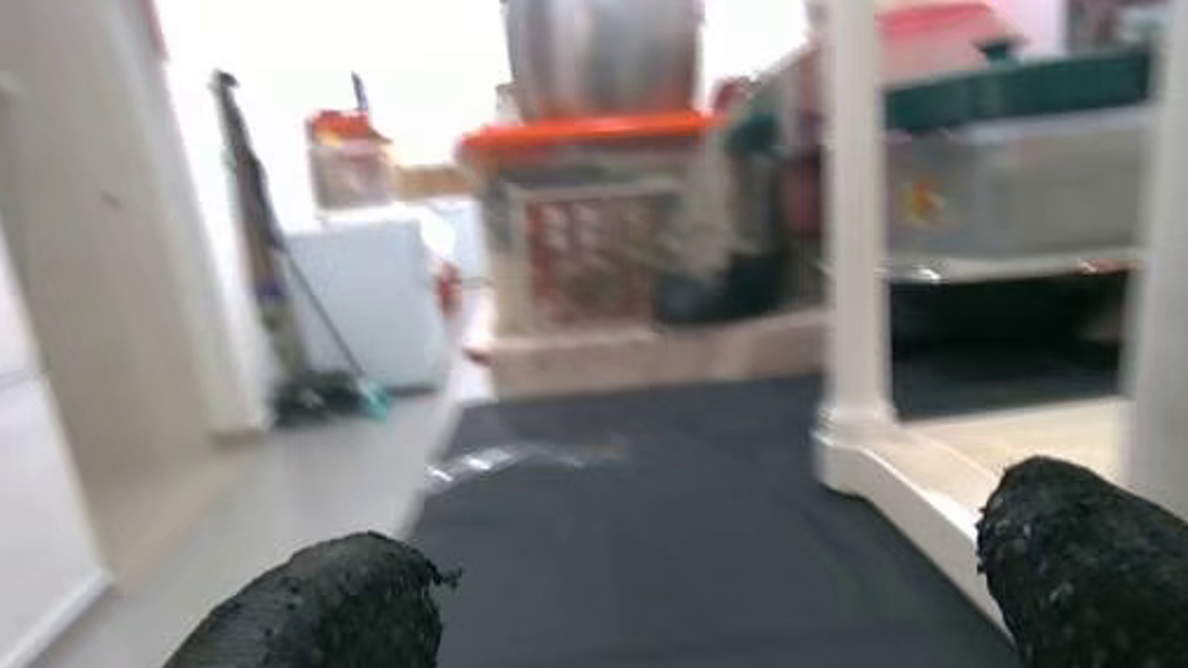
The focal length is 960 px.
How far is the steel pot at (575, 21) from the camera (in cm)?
125.2
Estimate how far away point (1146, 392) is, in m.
0.327
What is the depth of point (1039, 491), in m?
0.092
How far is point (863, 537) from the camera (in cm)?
60.3
